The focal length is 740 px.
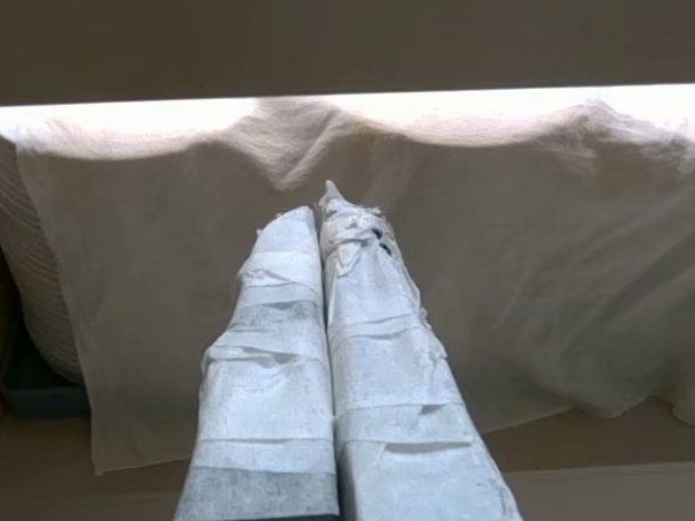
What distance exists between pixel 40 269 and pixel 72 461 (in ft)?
0.602

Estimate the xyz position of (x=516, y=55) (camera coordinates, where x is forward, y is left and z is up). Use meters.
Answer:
(0.390, -0.084, 0.104)

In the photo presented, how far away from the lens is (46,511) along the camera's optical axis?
0.626 meters

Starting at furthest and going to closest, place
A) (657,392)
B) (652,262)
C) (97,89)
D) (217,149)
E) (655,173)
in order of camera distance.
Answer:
1. (657,392)
2. (652,262)
3. (655,173)
4. (217,149)
5. (97,89)

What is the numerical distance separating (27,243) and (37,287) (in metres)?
0.049

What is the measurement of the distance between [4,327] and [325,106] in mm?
370

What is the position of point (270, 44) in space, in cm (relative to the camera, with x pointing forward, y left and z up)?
(36.5, 3.9, 10.7)

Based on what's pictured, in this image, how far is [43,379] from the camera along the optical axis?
659 mm

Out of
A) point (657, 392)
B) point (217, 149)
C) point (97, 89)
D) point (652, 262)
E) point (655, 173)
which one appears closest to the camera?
point (97, 89)

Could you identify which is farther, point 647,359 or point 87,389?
point 647,359

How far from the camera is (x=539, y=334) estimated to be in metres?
0.680

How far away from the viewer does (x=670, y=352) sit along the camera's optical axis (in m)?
0.713

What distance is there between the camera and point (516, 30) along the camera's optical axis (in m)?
0.377

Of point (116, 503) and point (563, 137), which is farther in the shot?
point (116, 503)

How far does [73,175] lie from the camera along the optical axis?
0.517m

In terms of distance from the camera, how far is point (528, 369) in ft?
2.274

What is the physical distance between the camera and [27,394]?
0.648 metres

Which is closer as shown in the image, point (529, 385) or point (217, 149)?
point (217, 149)

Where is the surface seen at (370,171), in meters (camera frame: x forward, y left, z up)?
(0.561, -0.015, 0.066)

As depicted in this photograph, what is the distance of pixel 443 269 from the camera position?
622 millimetres

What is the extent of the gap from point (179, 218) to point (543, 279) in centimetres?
31.1

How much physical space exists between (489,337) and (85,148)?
0.376 metres

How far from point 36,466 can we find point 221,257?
263mm
